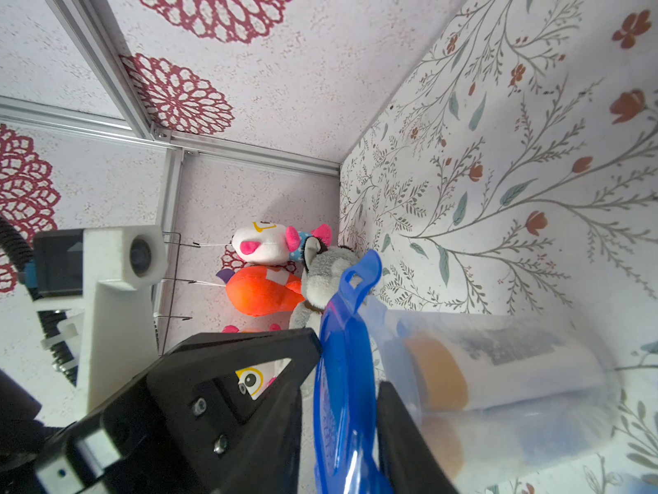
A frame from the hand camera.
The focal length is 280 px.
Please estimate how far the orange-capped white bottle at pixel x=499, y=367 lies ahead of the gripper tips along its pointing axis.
2.5 cm
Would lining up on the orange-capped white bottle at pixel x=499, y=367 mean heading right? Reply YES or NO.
YES
